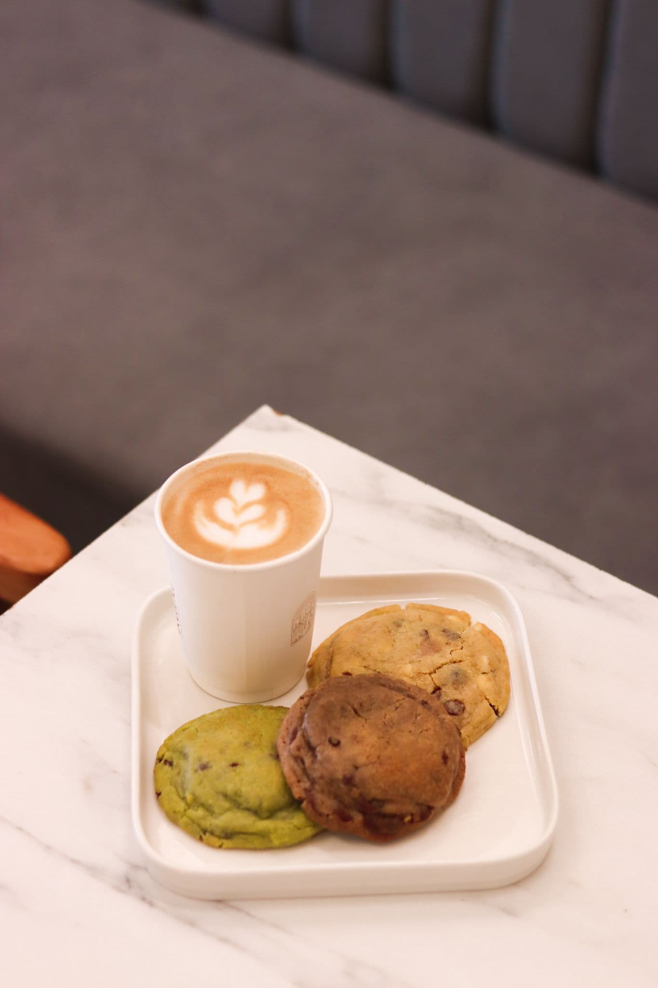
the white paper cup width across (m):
0.067
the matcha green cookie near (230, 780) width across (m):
0.074
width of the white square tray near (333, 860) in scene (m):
0.196
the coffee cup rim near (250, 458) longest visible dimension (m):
0.087
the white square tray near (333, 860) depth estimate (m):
0.685
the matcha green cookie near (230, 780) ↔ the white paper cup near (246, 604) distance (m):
0.081
